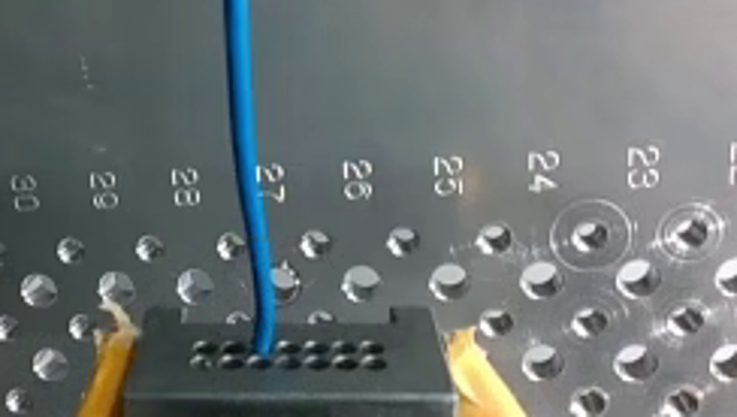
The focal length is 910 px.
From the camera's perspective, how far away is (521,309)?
0.690 ft

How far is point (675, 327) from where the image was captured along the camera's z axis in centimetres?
21.0

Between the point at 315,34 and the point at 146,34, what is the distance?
38 mm

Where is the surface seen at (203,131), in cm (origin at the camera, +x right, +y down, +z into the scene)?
(-3.7, -1.8, 20.4)

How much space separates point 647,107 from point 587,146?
1.4 cm

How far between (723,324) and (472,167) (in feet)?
0.21

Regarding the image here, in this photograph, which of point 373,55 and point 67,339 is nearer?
point 373,55

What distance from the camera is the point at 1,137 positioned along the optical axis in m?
0.21

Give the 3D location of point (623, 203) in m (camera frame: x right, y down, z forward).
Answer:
(0.054, -0.001, 0.203)

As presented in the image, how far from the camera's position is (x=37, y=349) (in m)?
0.22

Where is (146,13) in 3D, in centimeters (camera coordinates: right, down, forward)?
(-4.9, -4.3, 19.8)

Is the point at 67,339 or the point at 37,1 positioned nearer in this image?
the point at 37,1

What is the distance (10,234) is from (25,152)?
0.069ft

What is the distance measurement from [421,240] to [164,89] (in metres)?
0.07

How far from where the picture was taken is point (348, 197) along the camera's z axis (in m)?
0.21

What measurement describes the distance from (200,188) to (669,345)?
11.1 centimetres

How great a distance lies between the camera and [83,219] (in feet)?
0.69

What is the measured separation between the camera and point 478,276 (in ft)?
0.69

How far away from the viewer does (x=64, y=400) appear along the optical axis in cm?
22.5

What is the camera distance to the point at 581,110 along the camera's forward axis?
19.8cm
